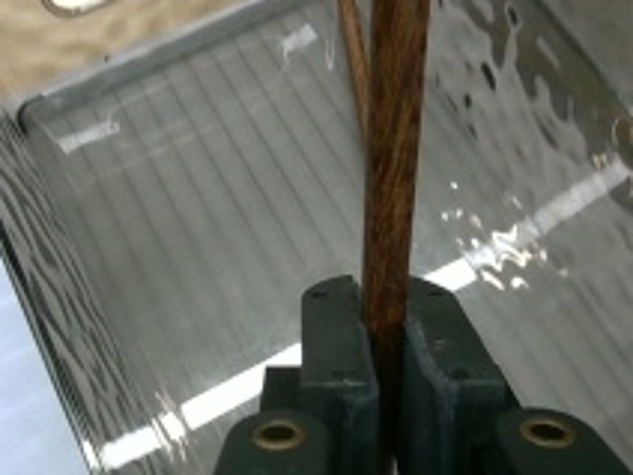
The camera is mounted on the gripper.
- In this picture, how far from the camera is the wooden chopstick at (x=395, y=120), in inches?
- 3.1 inches.
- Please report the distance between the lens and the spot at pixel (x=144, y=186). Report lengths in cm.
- 24.0 centimeters.
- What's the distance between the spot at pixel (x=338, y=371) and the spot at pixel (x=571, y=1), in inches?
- 7.2 inches.
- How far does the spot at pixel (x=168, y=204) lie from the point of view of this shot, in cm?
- 23.8 centimeters.
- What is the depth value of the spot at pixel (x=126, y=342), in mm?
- 218 millimeters.
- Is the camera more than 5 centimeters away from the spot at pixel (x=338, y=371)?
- Yes.
